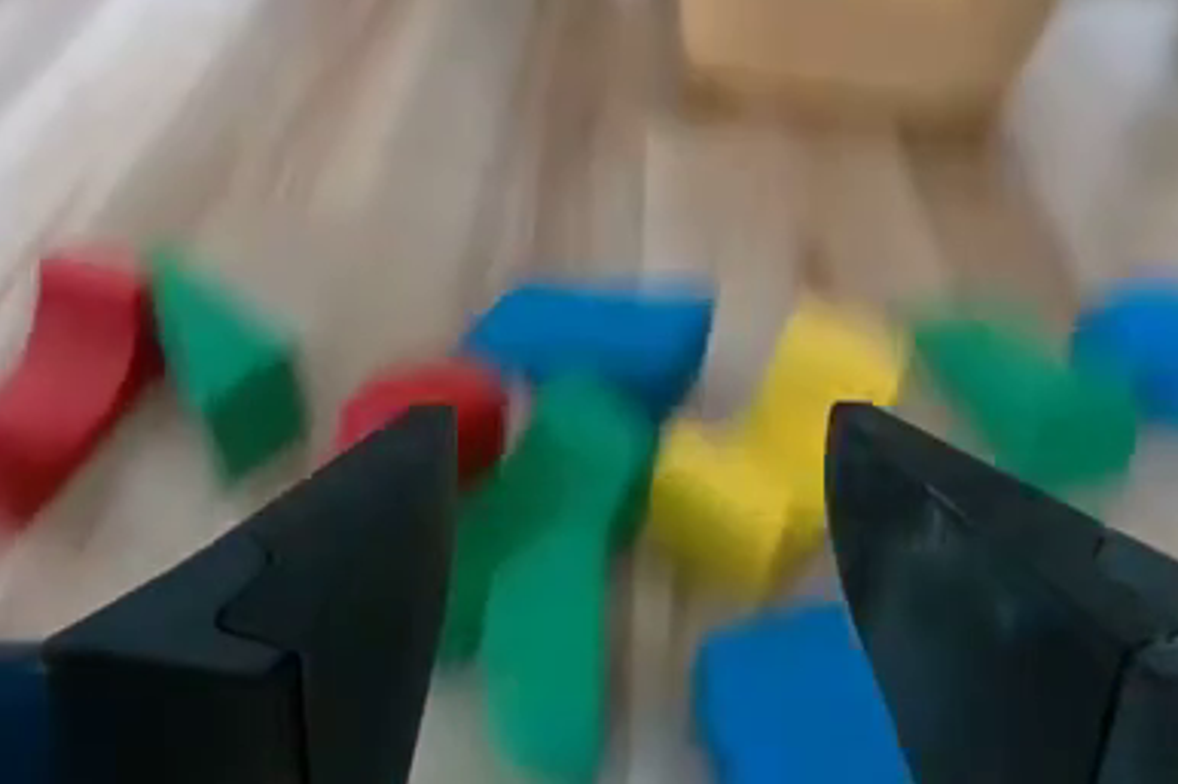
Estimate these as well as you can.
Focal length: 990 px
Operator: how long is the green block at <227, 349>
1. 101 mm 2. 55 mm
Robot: 2
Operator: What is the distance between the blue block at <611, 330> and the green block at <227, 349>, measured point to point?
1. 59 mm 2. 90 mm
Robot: 2
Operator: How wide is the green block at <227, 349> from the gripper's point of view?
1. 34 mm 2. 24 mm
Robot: 2
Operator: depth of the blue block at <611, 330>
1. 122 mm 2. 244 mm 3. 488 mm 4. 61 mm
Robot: 2
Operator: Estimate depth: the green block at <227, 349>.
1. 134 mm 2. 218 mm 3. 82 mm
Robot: 2
